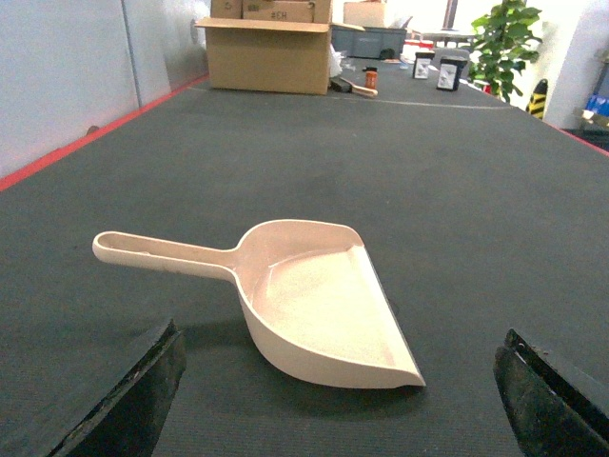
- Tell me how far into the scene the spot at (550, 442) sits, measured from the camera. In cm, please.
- 7.8 cm
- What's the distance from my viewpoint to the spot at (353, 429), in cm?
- 29.9 cm
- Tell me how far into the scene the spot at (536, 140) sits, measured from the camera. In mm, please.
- 1058 mm
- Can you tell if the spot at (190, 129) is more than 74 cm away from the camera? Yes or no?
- Yes
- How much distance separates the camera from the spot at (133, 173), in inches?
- 28.6 in
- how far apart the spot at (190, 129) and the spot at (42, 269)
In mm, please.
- 639 mm
